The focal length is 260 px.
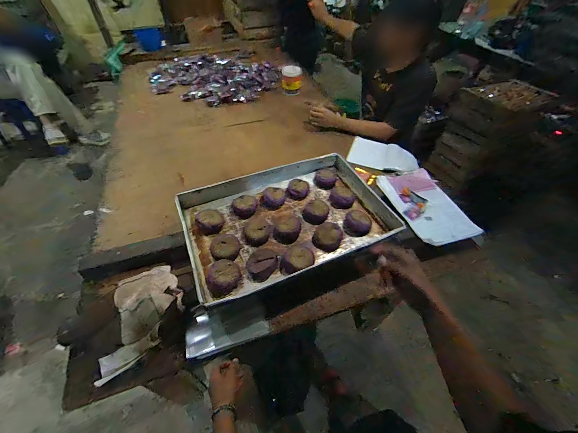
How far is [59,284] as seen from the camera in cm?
153.2

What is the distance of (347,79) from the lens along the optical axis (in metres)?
1.857

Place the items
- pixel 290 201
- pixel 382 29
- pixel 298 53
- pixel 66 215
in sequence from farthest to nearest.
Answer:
pixel 298 53 > pixel 66 215 > pixel 382 29 > pixel 290 201

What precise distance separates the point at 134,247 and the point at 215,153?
51.3 cm

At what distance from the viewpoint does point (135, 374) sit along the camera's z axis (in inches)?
22.69

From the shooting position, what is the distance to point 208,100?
1.432m

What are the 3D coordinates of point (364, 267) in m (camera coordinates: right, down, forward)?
(0.204, 0.139, 0.704)

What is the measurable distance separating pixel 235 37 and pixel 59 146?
1.518 metres

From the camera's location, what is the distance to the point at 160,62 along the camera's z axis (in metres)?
1.705

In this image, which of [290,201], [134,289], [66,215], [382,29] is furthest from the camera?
[66,215]

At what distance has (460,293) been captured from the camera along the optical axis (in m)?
0.839

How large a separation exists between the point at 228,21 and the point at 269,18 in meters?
0.306

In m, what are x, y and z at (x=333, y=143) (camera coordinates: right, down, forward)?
(0.200, -0.328, 1.157)

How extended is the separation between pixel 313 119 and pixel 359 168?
0.329 meters

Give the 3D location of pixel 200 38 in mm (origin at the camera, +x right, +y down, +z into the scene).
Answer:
(-674, -1361, 1978)

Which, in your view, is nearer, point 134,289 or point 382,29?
point 134,289

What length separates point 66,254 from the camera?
160.5 cm

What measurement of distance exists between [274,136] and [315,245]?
1.877 feet

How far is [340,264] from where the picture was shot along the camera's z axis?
0.714 metres

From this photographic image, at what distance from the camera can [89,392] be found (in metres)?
0.550

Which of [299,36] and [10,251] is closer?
[10,251]

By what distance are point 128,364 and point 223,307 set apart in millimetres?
230

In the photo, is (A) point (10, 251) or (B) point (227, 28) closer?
(A) point (10, 251)
